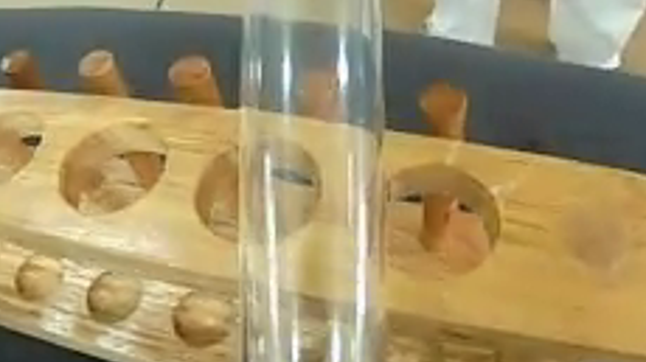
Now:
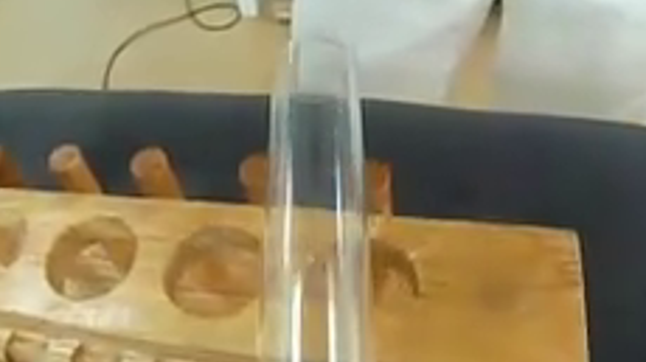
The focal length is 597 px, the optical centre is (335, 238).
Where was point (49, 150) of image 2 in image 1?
[80, 56]
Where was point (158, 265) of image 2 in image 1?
[189, 180]
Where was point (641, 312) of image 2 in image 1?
out of view
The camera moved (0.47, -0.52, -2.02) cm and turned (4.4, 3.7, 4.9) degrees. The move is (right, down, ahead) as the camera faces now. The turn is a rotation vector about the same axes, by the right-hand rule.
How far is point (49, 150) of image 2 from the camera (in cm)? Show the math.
Same point in image 1: (80, 56)
Lens distortion: too large to triangulate
Depth ≈ 25.8 cm
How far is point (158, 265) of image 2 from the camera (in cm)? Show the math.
Same point in image 1: (189, 180)
Lens distortion: small
With the camera's turn undone = (189, 180) rotated by (-4.4, -3.7, -4.9) degrees = (146, 240)
Shift in y = 240 - 265 = -25 px
Pixels from centre = 240 - 238 = 2 px
Depth = (focal length * move down - pixels from centre * move ahead) / shift = (597 * (-0.52) - 2 * (-2.02)) / (-25) = (-310.44 - (-4.04)) / (-25) = -306.4 / (-25) = 12.3 cm
